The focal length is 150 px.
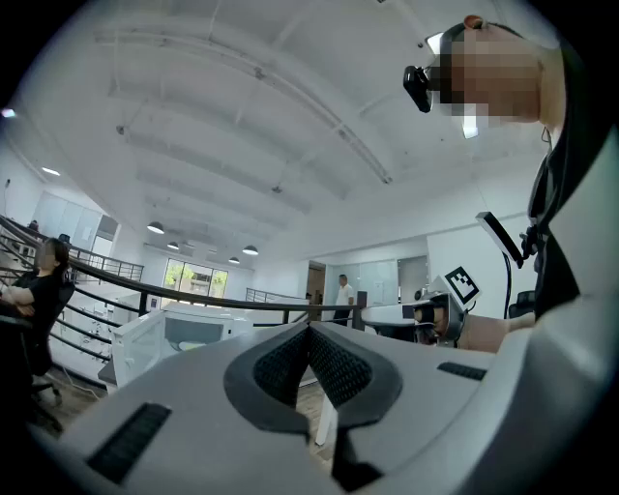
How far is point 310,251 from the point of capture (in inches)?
171.99

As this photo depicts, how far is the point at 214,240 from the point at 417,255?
8.393 metres

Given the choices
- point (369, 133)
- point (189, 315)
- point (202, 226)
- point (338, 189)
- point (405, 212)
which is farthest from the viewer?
point (202, 226)

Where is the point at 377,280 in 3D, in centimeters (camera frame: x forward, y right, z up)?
(463.2, 231.6, -113.6)

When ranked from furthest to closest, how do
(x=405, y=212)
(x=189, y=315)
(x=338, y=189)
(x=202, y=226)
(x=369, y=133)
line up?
(x=202, y=226)
(x=338, y=189)
(x=405, y=212)
(x=369, y=133)
(x=189, y=315)

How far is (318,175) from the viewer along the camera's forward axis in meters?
3.249

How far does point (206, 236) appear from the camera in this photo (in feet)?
20.592

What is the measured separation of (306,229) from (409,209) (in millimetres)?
3095

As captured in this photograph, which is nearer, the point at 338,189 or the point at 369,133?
the point at 369,133

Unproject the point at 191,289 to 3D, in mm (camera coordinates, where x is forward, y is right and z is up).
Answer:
(5508, -5358, -1931)

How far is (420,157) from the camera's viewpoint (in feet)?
7.132

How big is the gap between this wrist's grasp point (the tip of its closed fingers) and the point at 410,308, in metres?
0.163

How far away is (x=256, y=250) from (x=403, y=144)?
507.7 cm

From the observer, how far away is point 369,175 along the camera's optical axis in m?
3.060

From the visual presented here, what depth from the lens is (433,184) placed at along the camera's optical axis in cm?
216.8

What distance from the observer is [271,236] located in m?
6.507

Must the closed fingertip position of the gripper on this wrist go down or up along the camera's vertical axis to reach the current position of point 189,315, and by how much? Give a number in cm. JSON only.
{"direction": "down", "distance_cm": 28.1}

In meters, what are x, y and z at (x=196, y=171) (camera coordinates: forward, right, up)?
(3.207, -3.122, 2.113)

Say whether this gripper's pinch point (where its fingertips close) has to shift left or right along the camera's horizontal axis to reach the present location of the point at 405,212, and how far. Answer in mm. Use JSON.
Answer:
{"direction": "right", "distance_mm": 1889}

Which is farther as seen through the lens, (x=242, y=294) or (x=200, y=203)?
(x=242, y=294)

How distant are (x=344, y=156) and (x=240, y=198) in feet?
11.442

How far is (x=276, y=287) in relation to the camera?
582.1cm

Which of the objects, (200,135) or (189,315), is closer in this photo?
(189,315)

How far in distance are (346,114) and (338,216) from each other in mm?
2468

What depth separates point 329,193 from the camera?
3.994 metres

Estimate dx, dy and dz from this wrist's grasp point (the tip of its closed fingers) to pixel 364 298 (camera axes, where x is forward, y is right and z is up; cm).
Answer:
(271.6, 112.2, -99.8)

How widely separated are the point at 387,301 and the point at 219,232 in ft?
24.043
